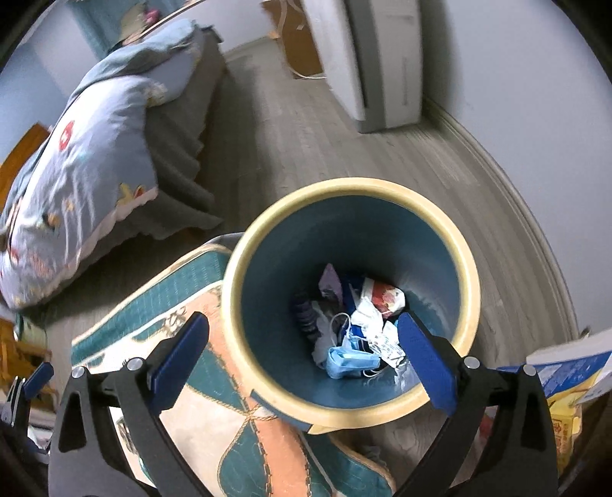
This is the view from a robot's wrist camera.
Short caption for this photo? Gripper over a bin in a bedroom
Next, the distance between the point near [386, 346] and the point near [304, 313]. I need it in centimeters. Tell me briefly. My estimate is 14.3 cm.
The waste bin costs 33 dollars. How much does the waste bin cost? 33 dollars
Find which of the blue face mask near [348, 361] and the point near [304, 313] lies farther from the camera. Tell me briefly. The point near [304, 313] is further away.
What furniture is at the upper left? A bed
How big is the depth gap between pixel [379, 88] and pixel [205, 405]? I need it in centimeters. Tell me briefly. 31.3 cm behind.
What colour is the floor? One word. Grey
